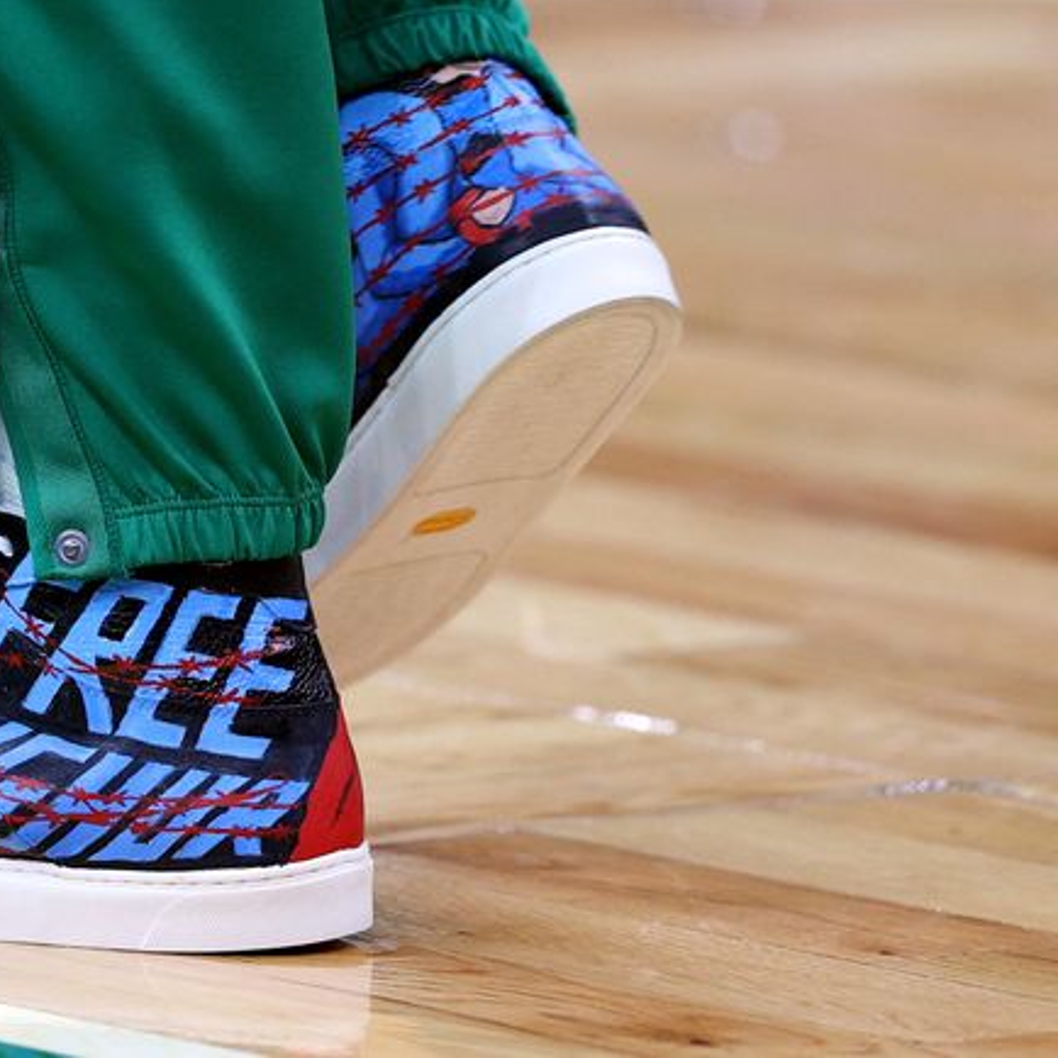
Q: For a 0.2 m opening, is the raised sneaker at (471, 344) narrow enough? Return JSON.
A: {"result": true}
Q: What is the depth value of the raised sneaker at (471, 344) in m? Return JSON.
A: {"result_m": 1.69}
